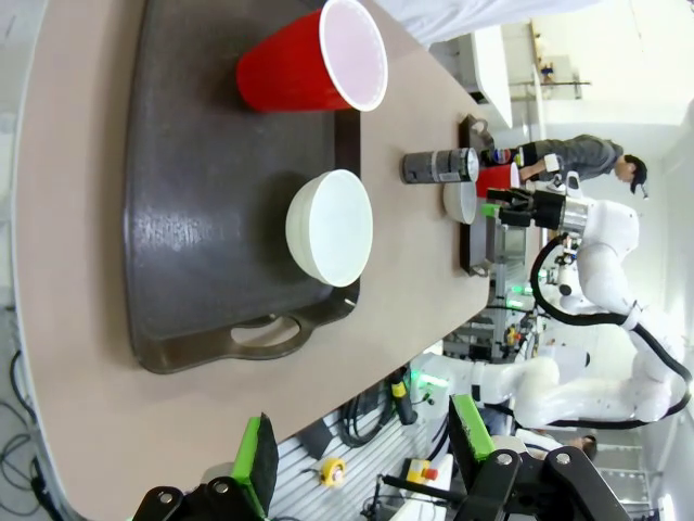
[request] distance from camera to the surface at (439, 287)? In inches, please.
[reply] Roughly 31.3 in.
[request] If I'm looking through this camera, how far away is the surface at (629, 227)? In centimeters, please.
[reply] Roughly 64.0 cm.
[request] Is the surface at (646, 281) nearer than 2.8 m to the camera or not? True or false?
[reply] False.
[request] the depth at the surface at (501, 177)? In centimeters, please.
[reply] Roughly 86.9 cm.
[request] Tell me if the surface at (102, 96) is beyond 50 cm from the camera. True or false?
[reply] False.
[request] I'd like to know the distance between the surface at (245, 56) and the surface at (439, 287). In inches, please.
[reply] Roughly 24.0 in.
